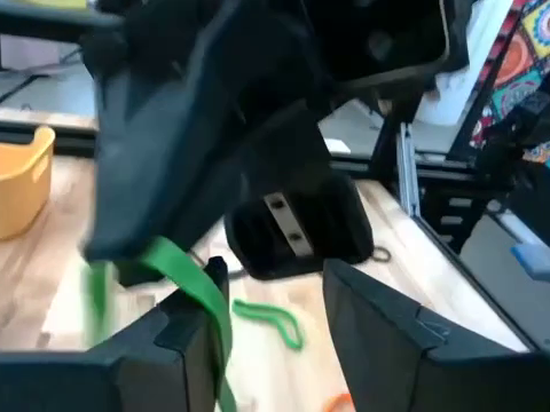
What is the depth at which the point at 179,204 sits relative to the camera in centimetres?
7.8

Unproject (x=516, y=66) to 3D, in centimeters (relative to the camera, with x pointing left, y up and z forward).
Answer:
(-142.8, 82.9, 232.7)

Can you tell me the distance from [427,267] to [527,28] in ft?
7.883

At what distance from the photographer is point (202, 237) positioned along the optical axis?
0.084 metres

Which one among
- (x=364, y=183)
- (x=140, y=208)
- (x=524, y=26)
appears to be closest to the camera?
(x=140, y=208)

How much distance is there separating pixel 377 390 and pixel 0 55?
3906 mm

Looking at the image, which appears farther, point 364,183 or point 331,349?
point 364,183

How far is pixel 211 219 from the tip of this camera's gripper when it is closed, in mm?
32

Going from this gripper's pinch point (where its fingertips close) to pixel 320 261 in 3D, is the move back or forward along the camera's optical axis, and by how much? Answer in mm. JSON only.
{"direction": "forward", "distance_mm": 63}

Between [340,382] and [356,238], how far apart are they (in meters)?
0.187

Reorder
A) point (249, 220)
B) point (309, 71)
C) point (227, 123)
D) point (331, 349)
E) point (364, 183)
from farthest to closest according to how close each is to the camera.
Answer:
point (364, 183), point (331, 349), point (249, 220), point (309, 71), point (227, 123)

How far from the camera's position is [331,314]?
9.7cm

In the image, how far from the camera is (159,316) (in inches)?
2.67

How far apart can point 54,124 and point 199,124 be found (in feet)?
2.061

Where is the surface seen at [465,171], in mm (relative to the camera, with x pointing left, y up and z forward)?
(-358, 66, 732)

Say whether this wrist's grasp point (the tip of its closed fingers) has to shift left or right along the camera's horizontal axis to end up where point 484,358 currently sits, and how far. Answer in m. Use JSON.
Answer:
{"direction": "right", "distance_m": 0.025}

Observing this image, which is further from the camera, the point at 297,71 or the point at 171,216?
the point at 297,71

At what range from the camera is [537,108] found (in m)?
0.654

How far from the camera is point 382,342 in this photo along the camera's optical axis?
0.235ft

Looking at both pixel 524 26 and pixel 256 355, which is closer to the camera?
pixel 256 355

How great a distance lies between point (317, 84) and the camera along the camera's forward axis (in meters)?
0.126

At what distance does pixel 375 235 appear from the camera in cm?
50.9

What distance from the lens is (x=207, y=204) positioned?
88mm

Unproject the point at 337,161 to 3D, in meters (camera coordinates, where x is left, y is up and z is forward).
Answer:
(-0.108, 0.077, 0.666)

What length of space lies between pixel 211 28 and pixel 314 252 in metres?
0.110

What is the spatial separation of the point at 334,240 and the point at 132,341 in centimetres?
12.3

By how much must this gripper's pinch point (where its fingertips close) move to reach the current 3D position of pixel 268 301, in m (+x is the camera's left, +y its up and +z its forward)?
(0.008, -0.073, 0.253)
